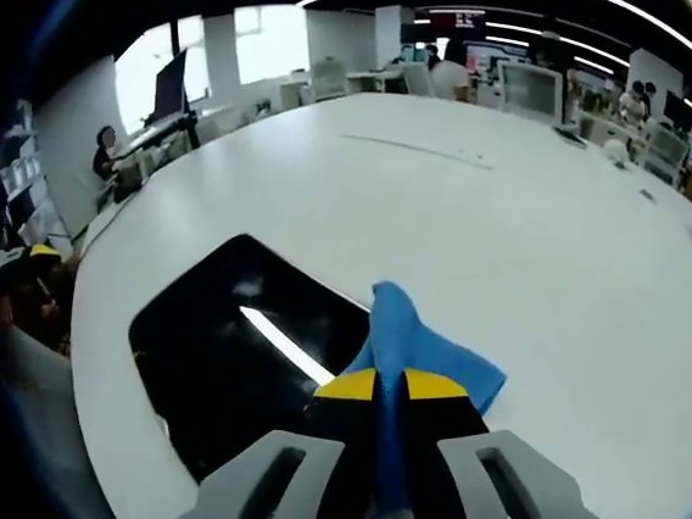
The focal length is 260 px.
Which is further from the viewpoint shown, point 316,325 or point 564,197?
point 564,197

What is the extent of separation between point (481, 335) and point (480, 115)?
29.58 inches

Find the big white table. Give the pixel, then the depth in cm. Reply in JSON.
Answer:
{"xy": [484, 213], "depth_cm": 23.3}

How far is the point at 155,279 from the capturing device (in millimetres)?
217

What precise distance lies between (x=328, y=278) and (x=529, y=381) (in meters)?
0.155

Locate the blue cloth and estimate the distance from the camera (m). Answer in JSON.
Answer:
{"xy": [418, 346], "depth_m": 0.114}

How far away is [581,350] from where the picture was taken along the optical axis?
0.111m

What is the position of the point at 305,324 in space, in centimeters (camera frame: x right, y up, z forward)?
(-2.6, -4.1, 15.8)

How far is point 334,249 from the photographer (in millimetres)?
216

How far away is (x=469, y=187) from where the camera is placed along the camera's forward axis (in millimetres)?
276

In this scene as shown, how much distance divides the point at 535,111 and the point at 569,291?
5.348ft

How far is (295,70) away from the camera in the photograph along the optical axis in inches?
138.68

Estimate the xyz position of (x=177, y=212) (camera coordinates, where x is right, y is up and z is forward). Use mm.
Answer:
(-254, 67, 321)

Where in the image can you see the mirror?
(234, 353)

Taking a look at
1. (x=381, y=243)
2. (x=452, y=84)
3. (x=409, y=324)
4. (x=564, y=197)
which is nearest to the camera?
(x=409, y=324)

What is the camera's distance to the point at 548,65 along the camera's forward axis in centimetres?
106.6

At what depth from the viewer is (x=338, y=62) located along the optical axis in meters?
2.916

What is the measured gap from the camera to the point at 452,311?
0.157 meters

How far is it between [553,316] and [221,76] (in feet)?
17.735
